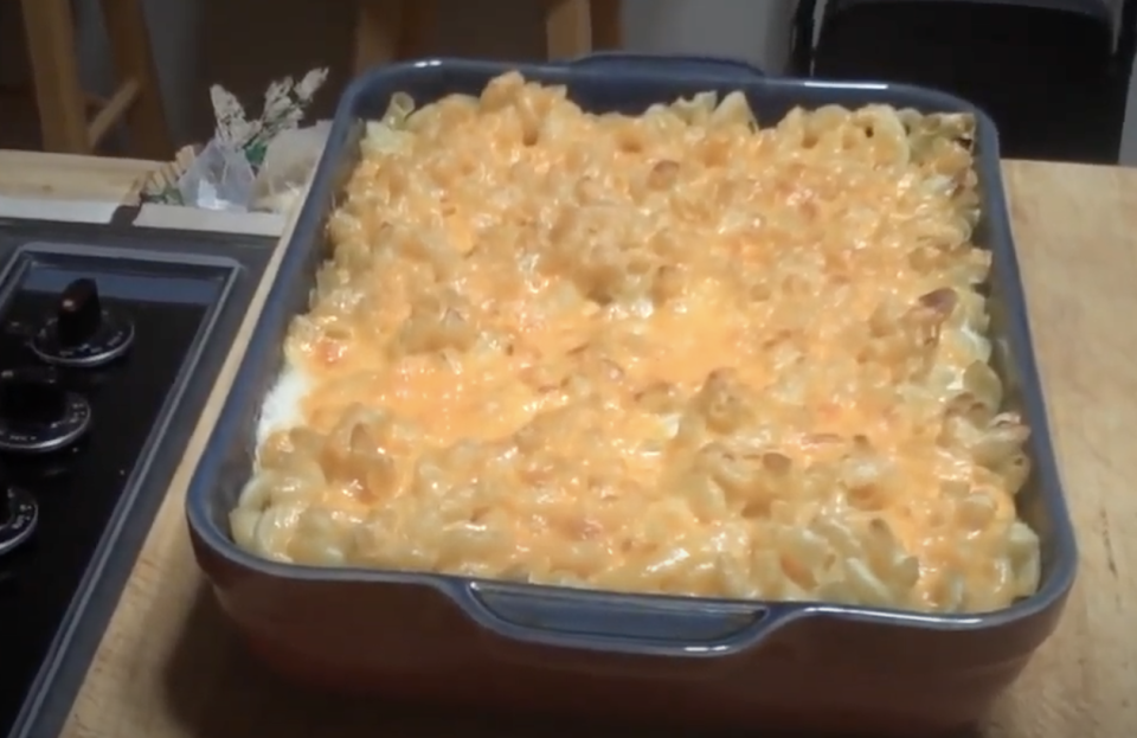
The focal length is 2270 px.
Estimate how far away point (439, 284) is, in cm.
93.9
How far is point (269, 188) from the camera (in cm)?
113.2
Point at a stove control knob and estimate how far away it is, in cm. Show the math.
Position in the image: (83, 329)
Opposite edges: (32, 340), (129, 319)
Size in the image = √((129 − 32)² + (340 − 319)²) = 99 px
Actual size ≈ 4.3 cm
Depth = focal length × actual size ÷ size in the image = 2270 × 4.3 ÷ 99 = 98.6 cm
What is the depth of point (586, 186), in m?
1.00
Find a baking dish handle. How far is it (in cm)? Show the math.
Position in the image: (617, 621)
Opposite edges: (466, 609), (783, 621)
Size in the image = √((783 − 466)² + (621 − 609)²) = 317 px
Actual size ≈ 10.4 cm
Depth = focal length × actual size ÷ size in the image = 2270 × 10.4 ÷ 317 = 74.5 cm
